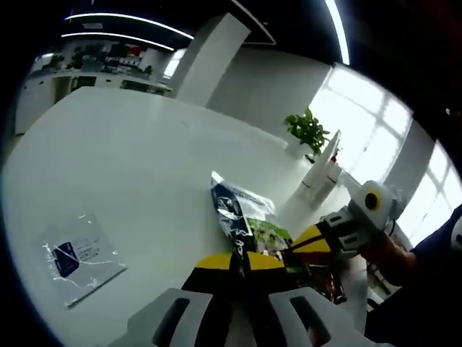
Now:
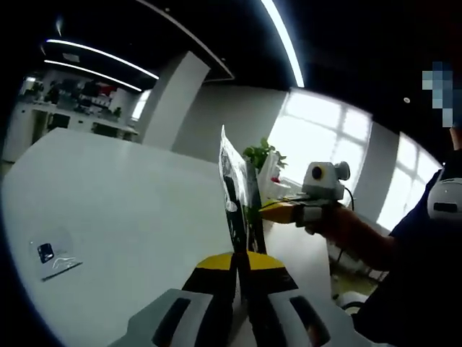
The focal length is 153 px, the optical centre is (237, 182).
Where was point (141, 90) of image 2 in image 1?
[174, 50]
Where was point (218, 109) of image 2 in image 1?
[257, 72]
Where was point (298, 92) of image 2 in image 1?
[342, 69]
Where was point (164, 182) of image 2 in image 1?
[214, 143]
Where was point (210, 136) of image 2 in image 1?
[248, 97]
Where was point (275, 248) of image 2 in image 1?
hidden
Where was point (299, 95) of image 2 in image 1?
[344, 72]
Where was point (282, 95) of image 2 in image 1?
[326, 69]
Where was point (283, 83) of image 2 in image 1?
[327, 56]
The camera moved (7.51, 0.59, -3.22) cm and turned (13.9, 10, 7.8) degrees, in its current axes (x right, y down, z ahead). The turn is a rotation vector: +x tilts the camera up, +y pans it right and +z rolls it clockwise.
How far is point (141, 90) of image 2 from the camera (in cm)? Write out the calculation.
Same point in image 1: (174, 50)
Lens distortion: too large to triangulate
Depth ~ 382.8 cm
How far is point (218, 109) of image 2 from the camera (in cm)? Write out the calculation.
Same point in image 1: (257, 72)
Lens distortion: too large to triangulate
Depth ~ 300.1 cm
